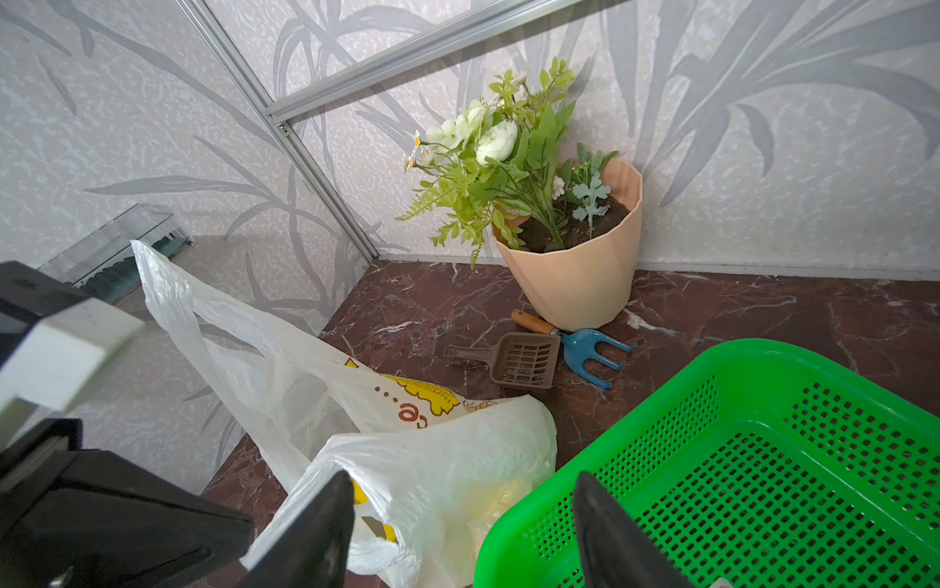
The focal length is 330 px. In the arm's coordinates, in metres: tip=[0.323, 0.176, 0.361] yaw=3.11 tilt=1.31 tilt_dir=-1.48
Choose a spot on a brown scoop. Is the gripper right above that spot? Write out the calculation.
Brown scoop: at (519, 359)
Spot straight below the gripper: below the image
Gap right in the image ≈ -0.047 m
Gap up in the image ≈ 0.288 m
Image right, in the arm's axes = (cos(yaw), sin(yaw)) = (cos(3.11), sin(3.11)) = (-1.000, 0.032)
Image up, in the arm's axes = (-sin(yaw), cos(yaw)) = (-0.032, -1.000)
Move = gap right * image right + gap up * image up = -0.047 * (-1.000, 0.032) + 0.288 * (-0.032, -1.000) = (0.038, -0.290) m
New position = tip + move = (0.323, 0.176) + (0.038, -0.290) = (0.361, -0.114) m
Length of the move = sqrt(0.038^2 + (-0.290)^2) = 0.292 m
Lined up (within 0.02 m)? 0.292 >= 0.02, so no
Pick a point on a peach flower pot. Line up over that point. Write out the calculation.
Peach flower pot: at (579, 284)
Spot straight below the gripper: below the image
Gap right in the image ≈ 0.066 m
Gap up in the image ≈ 0.286 m
Image right, in the arm's axes = (cos(yaw), sin(yaw)) = (cos(3.11), sin(3.11)) = (-1.000, 0.032)
Image up, in the arm's axes = (-sin(yaw), cos(yaw)) = (-0.032, -1.000)
Move = gap right * image right + gap up * image up = 0.066 * (-1.000, 0.032) + 0.286 * (-0.032, -1.000) = (-0.075, -0.284) m
New position = tip + move = (0.323, 0.176) + (-0.075, -0.284) = (0.248, -0.108) m
Length of the move = sqrt((-0.075)^2 + (-0.284)^2) = 0.294 m
Lined up to begin with (within 0.02 m)? 0.294 >= 0.02, so no
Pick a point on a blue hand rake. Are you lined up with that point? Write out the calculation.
Blue hand rake: at (590, 351)
Spot straight below the gripper: below the image
Gap right in the image ≈ 0.060 m
Gap up in the image ≈ 0.270 m
Image right, in the arm's axes = (cos(yaw), sin(yaw)) = (cos(3.11), sin(3.11)) = (-1.000, 0.032)
Image up, in the arm's axes = (-sin(yaw), cos(yaw)) = (-0.032, -1.000)
Move = gap right * image right + gap up * image up = 0.060 * (-1.000, 0.032) + 0.270 * (-0.032, -1.000) = (-0.069, -0.268) m
New position = tip + move = (0.323, 0.176) + (-0.069, -0.268) = (0.254, -0.092) m
Length of the move = sqrt((-0.069)^2 + (-0.268)^2) = 0.277 m
Lined up (within 0.02 m)? 0.277 >= 0.02, so no
